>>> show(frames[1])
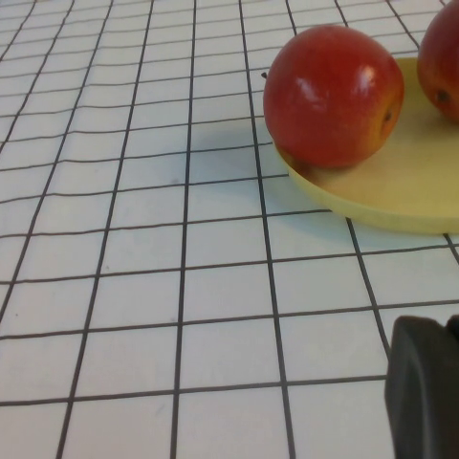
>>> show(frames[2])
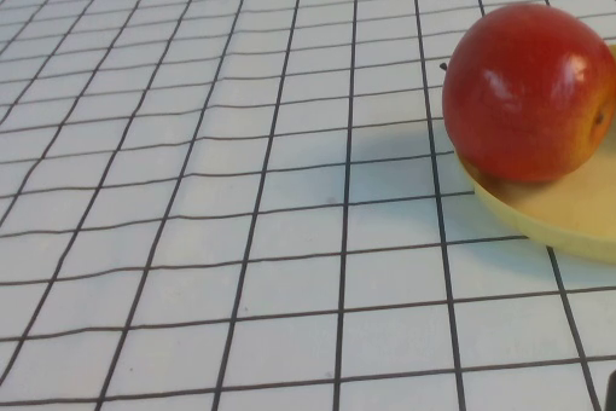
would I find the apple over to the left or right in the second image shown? right
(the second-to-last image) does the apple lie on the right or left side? right
